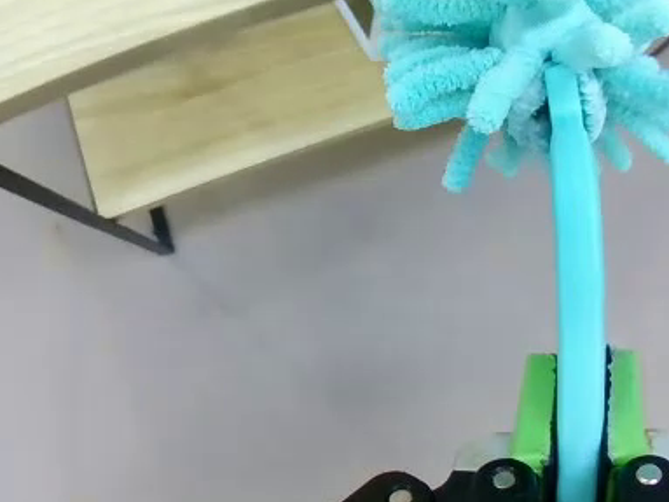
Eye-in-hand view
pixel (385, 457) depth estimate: 20.2 inches
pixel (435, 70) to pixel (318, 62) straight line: 10.0 inches
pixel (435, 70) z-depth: 5.6 inches
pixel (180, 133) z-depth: 14.0 inches
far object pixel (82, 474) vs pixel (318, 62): pixel (82, 474)
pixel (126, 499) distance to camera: 17.8 inches
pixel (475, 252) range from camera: 22.2 inches
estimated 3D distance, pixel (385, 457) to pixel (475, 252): 7.8 inches
